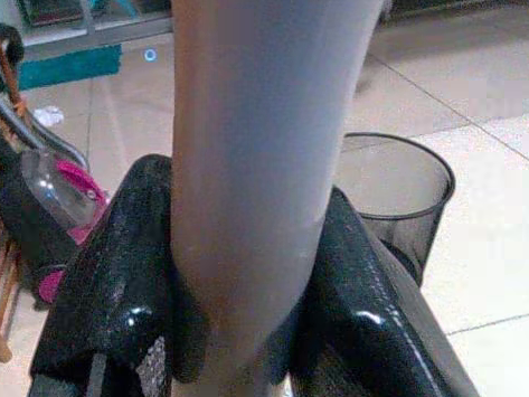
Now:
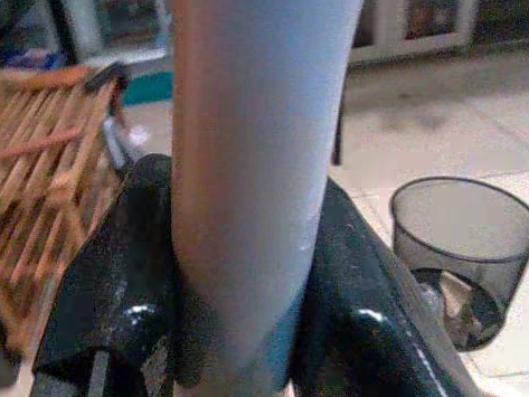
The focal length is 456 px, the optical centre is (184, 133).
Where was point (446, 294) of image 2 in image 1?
hidden
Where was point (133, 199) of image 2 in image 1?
on the gripper
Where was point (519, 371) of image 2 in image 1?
hidden
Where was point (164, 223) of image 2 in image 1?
on the gripper
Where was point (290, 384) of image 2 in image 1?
on the gripper
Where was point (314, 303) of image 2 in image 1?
on the gripper
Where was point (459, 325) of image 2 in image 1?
hidden
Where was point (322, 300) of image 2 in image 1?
on the gripper
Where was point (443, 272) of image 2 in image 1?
hidden
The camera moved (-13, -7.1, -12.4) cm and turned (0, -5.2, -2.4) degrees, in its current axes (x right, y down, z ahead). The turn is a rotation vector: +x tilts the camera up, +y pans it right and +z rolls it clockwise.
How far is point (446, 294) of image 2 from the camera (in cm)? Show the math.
In image 1: hidden, so can't triangulate
Depth by eye ≈ 83.0 cm
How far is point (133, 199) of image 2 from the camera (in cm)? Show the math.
In image 1: it moves with the camera, so can't triangulate
Depth by eye ≈ 6.8 cm
